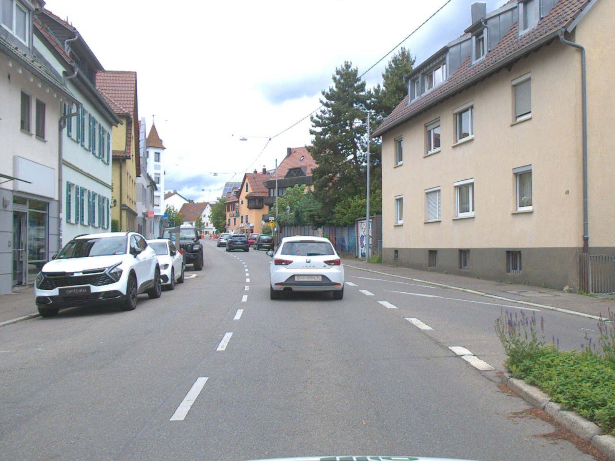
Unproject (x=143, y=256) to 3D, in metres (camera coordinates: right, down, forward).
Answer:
(-3.82, 0.59, 14.74)

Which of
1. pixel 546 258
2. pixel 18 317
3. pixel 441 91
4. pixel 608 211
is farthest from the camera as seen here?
pixel 441 91

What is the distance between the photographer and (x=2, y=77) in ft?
55.6

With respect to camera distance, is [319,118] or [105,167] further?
[319,118]

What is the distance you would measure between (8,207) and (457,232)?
52.3 ft

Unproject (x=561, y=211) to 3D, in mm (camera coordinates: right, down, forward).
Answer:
(7429, -524, 17831)

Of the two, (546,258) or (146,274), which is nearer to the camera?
(146,274)

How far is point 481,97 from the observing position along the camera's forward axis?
22.7 m

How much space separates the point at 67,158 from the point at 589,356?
66.1 feet

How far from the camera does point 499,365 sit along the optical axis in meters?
7.26

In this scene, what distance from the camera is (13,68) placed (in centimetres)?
1664

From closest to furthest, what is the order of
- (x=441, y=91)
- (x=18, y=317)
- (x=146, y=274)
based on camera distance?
(x=18, y=317)
(x=146, y=274)
(x=441, y=91)

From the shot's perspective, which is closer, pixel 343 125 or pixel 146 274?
pixel 146 274

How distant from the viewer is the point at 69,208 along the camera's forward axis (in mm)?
22608

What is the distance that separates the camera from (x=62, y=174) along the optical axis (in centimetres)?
2145

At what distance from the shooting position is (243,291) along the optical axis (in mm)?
17172

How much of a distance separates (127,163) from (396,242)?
1810 cm

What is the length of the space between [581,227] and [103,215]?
68.5 ft

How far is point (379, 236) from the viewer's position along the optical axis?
3584 cm

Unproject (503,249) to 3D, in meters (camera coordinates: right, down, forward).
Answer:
(6.76, 0.63, 21.12)

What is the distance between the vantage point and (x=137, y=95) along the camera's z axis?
45.0 metres

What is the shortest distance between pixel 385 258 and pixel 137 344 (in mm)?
25249

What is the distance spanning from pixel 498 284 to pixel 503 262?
1.40 m
